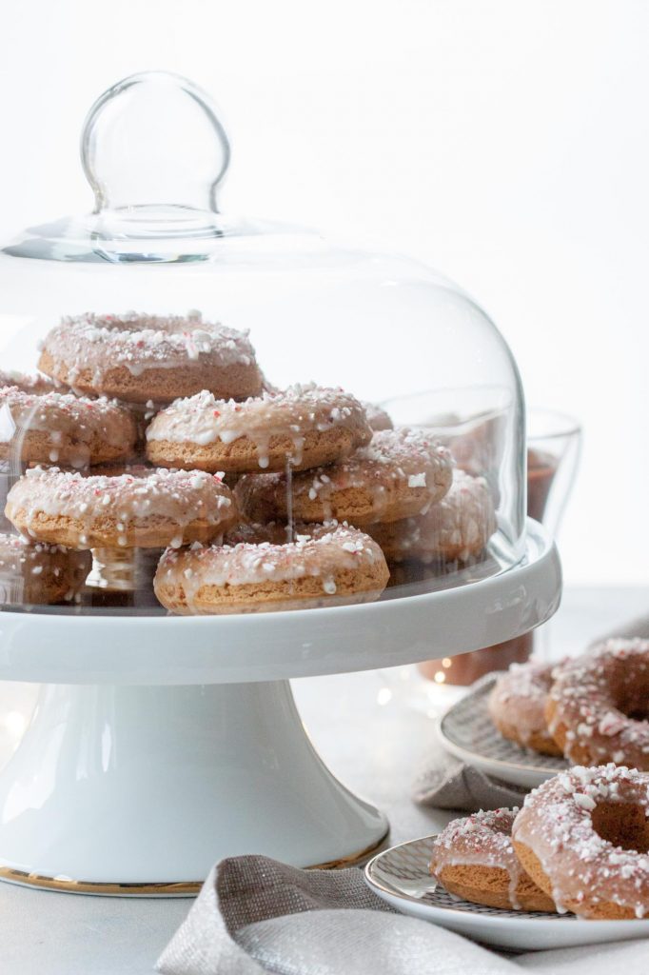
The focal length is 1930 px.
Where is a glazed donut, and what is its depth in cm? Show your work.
Position in the image: (273, 575)
Edges: (154, 585), (386, 566)
Span in the image = sqrt((386 - 154)^2 + (585 - 566)^2) = 233 px
Actual span ≈ 7.3 cm
Depth = focal length * actual span / span in the image = 1930 * 7.3 / 233 = 60.5 cm
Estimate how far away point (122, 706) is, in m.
0.684
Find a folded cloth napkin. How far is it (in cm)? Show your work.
Position in the image: (462, 786)
Edges: (417, 778), (523, 798)
Span in the image = sqrt((523 - 417)^2 + (798 - 778)^2) = 108 px
Actual span ≈ 4.0 cm
Depth = focal length * actual span / span in the image = 1930 * 4.0 / 108 = 71.5 cm
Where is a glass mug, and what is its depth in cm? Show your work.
Position in the image: (541, 508)
Edges: (465, 686), (569, 416)
Span in the image = sqrt((569 - 465)^2 + (686 - 416)^2) = 289 px
Actual span ≈ 13.1 cm
Depth = focal length * actual span / span in the image = 1930 * 13.1 / 289 = 87.5 cm
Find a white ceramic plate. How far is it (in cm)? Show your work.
Position in the image: (490, 744)
Edges: (448, 709), (543, 781)
Span in the image = sqrt((543 - 448)^2 + (781 - 709)^2) = 119 px
Actual span ≈ 4.8 cm
Depth = focal length * actual span / span in the image = 1930 * 4.8 / 119 = 77.8 cm
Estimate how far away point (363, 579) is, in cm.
61.6
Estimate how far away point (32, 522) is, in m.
0.616
